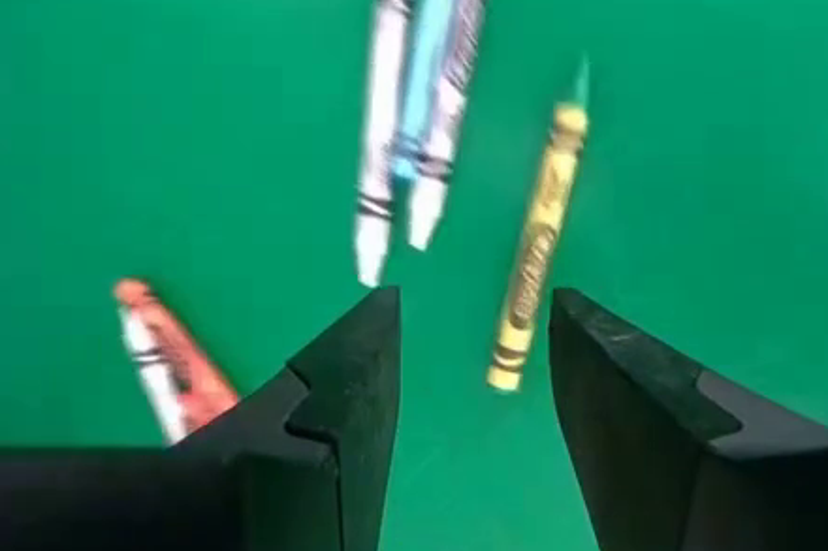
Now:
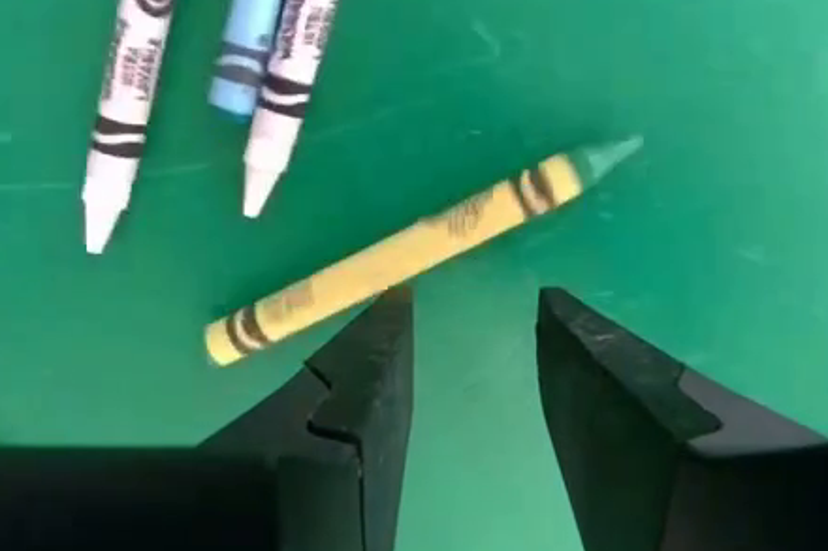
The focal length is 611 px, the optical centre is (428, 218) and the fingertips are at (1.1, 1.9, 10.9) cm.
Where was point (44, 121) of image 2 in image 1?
[327, 194]
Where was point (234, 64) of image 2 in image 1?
[406, 148]
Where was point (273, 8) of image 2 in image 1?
[424, 112]
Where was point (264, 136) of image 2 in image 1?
[420, 192]
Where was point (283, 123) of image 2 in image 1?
[430, 184]
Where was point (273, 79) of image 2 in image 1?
[424, 157]
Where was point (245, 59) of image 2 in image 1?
[411, 144]
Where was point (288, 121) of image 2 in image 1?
[434, 184]
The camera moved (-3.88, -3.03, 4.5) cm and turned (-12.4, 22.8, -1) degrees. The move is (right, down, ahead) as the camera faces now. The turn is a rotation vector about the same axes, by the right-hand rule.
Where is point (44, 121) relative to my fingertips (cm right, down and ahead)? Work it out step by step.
Match in image 1: (327, 194)
Lens distortion: small
Corrected for the turn = (327, 194) rotated by (12.4, -22.8, 1) degrees = (35, 36)
Parallax in y = 36 − 121 = -85 px
Pixels from centre = 36 − 218 = -182 px
Depth = (focal length × move down − pixels from centre × move ahead) / parallax = (611 × (-3.03) − (-182) × 4.5) / (-85) = (-1851.33 − (-819)) / (-85) = -1032.33 / (-85) = 12.1 cm
Right of the camera = (x − centre x) × depth / focal length = (44 − 428) × 12.1 / 611 = -7.6 cm
Down from the camera = (y − centre y) × depth / focal length = (121 − 218) × 12.1 / 611 = -1.9 cm
From the fingertips = (right, down, depth) − fingertips = (-7.6, -1.9, 12.1) − (1.1, 1.9, 10.9) = (-8.7, -3.8, 1.2) cm
Between the fingers? no
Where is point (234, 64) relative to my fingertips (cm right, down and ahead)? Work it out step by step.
Match in image 1: (406, 148)
Lens distortion: small
Corrected for the turn = (406, 148) rotated by (12.4, -22.8, 1) degrees = (138, -11)
Parallax in x = 138 − 234 = -96 px
Pixels from centre = 138 − 428 = -290 px
Depth = (focal length × move right − pixels from centre × move ahead) / parallax = (611 × (-3.88) − (-290) × 4.5) / (-96) = (-2370.68 − (-1305)) / (-96) = -1065.68 / (-96) = 11.1 cm
Right of the camera = (x − centre x) × depth / focal length = (234 − 428) × 11.1 / 611 = -3.5 cm
Down from the camera = (y − centre y) × depth / focal length = (64 − 218) × 11.1 / 611 = -2.8 cm
From the fingertips = (right, down, depth) − fingertips = (-3.5, -2.8, 11.1) − (1.1, 1.9, 10.9) = (-4.6, -4.7, 0.2) cm
Between the fingers? no
